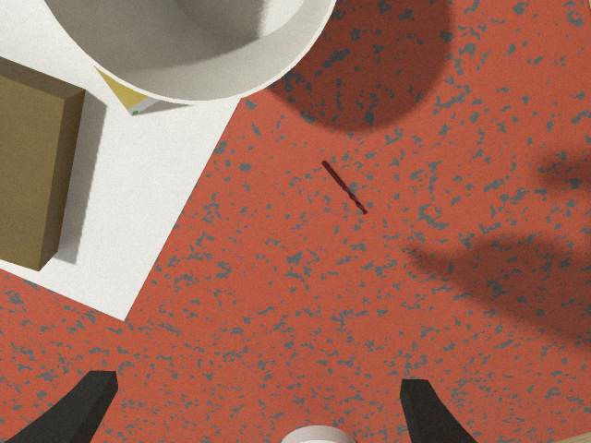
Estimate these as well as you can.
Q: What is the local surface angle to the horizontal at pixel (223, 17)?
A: about 0 deg
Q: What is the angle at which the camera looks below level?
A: about 62 deg
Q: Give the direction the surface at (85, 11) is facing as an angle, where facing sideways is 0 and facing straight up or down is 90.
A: about 2 deg
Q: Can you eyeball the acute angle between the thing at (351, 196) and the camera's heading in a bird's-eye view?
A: about 41 deg
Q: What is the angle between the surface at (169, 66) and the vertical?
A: about 2 deg
